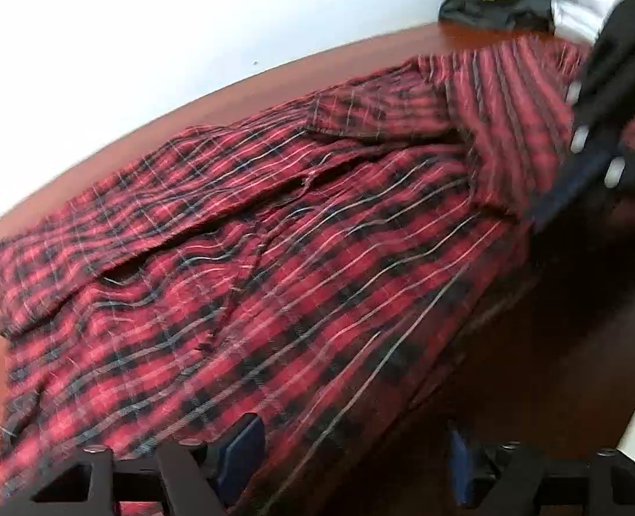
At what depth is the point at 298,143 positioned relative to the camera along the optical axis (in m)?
0.409

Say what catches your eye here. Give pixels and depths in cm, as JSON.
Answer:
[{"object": "red plaid shirt", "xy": [258, 252], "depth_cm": 29.2}]

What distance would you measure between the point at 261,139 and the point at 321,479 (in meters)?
0.338

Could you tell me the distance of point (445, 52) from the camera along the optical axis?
2.276 feet

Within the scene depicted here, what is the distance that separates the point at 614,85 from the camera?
0.536 feet

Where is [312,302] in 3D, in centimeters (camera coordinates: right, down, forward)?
(-0.3, 2.4, 24.3)

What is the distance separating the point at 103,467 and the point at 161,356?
0.521 ft

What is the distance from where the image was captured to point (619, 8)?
15.4cm

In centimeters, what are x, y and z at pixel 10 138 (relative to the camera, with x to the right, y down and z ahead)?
(-43.6, -18.4, 49.8)

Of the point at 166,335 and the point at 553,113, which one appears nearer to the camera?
the point at 166,335

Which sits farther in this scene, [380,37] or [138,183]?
[380,37]

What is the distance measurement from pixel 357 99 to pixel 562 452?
0.385m

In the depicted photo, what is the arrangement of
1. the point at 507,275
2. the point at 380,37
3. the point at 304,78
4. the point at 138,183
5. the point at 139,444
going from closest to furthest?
the point at 139,444
the point at 507,275
the point at 138,183
the point at 304,78
the point at 380,37

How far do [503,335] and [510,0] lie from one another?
924 millimetres

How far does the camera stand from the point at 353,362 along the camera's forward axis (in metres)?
0.200

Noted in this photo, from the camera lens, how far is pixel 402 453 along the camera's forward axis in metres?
0.174

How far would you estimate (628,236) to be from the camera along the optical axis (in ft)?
0.807

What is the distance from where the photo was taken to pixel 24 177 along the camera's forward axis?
533 mm
